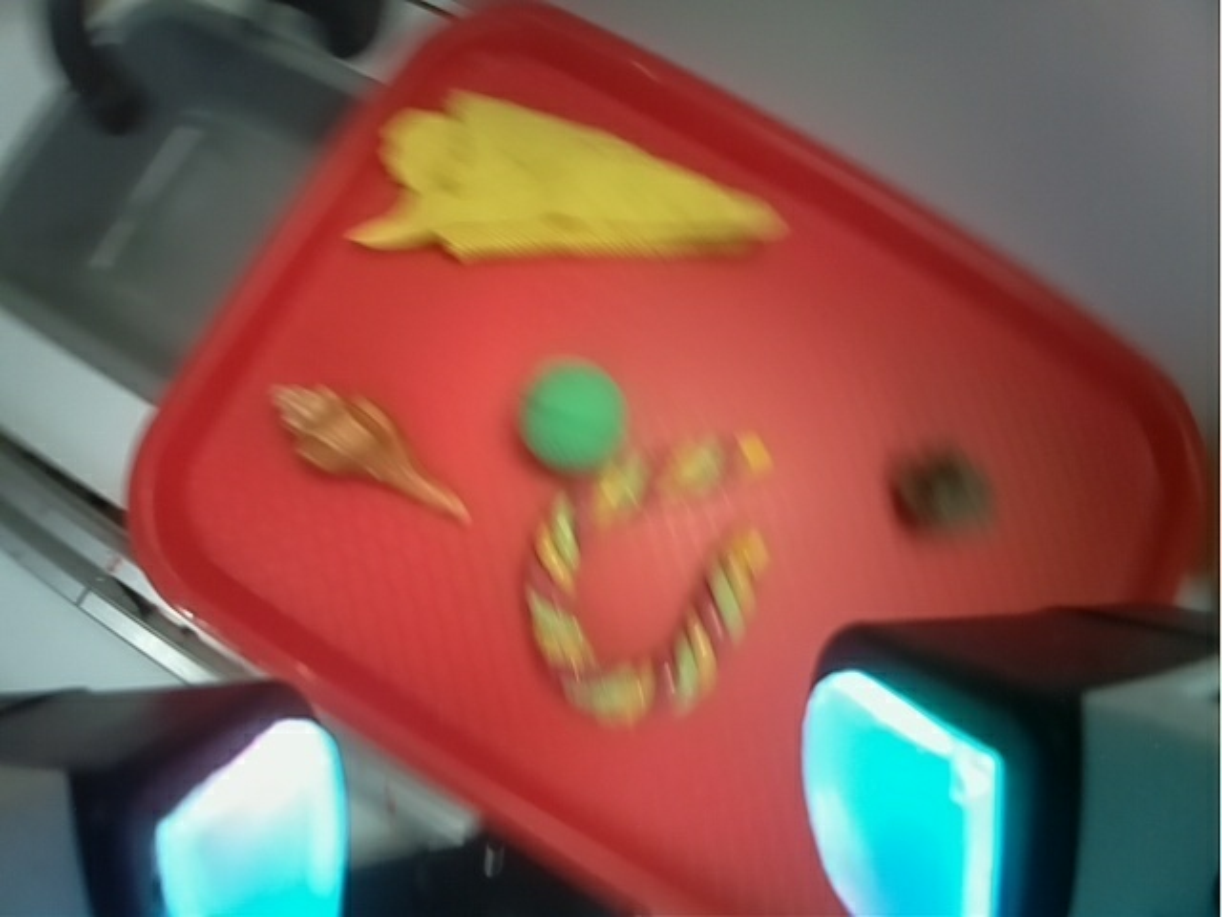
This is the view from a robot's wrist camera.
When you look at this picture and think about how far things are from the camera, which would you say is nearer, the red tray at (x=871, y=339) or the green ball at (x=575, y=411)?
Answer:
green ball
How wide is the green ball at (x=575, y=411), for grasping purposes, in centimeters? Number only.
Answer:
3.7
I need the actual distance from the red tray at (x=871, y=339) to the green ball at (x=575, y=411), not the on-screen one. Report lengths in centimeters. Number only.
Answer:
13.3
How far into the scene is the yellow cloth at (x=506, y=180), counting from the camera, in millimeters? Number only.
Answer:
254
